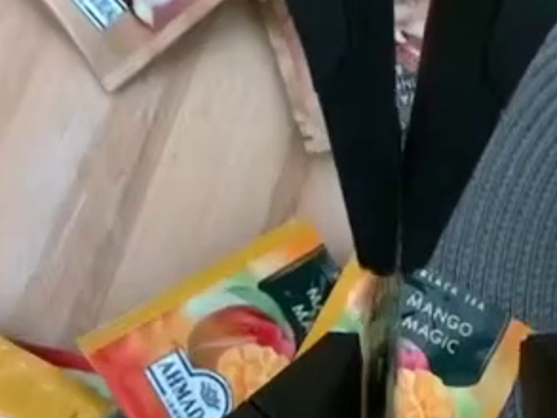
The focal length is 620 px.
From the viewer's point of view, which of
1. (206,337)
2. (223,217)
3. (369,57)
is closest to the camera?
(369,57)

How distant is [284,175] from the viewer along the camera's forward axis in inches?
8.20

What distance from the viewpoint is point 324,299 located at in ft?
0.623

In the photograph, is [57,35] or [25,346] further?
[57,35]

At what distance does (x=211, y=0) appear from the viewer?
0.213 m

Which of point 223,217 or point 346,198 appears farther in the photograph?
point 223,217

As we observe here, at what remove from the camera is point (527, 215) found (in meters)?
0.209

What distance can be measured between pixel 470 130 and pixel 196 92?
14.3 cm

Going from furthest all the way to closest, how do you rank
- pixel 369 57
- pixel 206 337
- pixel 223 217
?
pixel 223 217 → pixel 206 337 → pixel 369 57

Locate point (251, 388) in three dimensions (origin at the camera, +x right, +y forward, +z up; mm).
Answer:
(-7, 180, -52)

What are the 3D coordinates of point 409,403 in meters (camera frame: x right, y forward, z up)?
(0.039, 0.180, -0.059)

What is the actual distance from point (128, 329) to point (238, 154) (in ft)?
0.214

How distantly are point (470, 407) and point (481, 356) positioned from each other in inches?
0.64

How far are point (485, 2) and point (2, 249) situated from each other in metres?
0.166

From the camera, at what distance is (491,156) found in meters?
0.214

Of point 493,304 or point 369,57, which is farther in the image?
point 493,304

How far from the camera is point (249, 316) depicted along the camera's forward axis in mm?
186

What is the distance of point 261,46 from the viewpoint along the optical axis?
22.0cm

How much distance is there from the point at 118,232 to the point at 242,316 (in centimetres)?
4.7

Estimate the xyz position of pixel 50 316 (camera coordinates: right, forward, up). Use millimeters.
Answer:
(-66, 192, -32)

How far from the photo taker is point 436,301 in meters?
0.187

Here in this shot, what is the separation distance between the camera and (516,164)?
214 millimetres

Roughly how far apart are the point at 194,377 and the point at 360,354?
0.316 feet
